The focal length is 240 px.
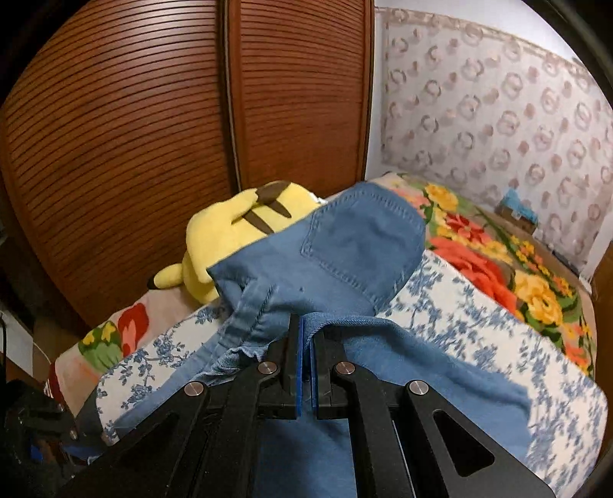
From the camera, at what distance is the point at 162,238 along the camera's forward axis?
2.015 feet

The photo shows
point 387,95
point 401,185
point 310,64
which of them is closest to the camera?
point 310,64

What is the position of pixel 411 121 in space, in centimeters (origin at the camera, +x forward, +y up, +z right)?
(155.1, 113.3, 85.3)

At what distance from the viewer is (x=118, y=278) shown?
0.547 meters

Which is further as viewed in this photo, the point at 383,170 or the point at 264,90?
the point at 383,170

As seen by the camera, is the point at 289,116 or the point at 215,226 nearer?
the point at 215,226

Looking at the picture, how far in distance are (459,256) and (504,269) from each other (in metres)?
0.241

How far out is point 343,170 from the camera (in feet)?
3.491

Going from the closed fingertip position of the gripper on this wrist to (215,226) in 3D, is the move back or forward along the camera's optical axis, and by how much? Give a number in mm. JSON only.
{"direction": "forward", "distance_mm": 403}

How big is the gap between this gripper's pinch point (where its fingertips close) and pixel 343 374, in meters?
0.062

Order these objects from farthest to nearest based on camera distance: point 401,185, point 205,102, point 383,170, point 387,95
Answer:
point 383,170, point 387,95, point 401,185, point 205,102

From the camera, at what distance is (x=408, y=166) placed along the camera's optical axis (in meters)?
1.801

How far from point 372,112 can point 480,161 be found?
0.955m

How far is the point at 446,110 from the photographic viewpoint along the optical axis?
1.300 meters

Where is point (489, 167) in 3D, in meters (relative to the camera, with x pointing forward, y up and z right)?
(1.295, 0.710, 1.371)

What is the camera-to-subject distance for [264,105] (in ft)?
1.996

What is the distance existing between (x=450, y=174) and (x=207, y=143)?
1.776 m

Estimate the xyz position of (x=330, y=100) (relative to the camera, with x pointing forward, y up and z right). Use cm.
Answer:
(77.9, 62.7, 9.6)

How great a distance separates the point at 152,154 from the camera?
18.63 inches

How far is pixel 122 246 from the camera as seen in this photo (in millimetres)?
521

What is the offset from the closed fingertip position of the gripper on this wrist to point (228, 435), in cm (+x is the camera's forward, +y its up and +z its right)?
(-8.4, -0.5, -1.9)

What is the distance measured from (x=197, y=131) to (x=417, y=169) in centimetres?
178.8

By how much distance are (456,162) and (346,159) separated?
3.643ft

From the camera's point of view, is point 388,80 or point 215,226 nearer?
point 215,226

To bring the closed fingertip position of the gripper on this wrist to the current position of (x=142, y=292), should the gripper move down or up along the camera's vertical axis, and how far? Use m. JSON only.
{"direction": "down", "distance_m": 0.056}

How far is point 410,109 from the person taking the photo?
1.497 meters

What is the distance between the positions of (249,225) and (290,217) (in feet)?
0.349
